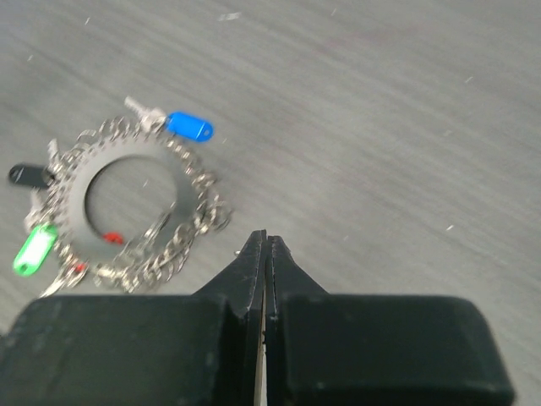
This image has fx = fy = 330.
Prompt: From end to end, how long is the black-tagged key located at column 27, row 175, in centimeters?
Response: 4.5 cm.

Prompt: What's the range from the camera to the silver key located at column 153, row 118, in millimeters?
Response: 328 mm.

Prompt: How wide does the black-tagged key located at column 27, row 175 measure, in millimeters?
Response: 22 mm.

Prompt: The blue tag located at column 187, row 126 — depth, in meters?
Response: 0.320 m.

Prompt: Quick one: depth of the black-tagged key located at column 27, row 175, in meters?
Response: 0.316 m.

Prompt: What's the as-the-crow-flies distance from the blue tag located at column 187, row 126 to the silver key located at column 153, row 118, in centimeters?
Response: 3.8 cm.

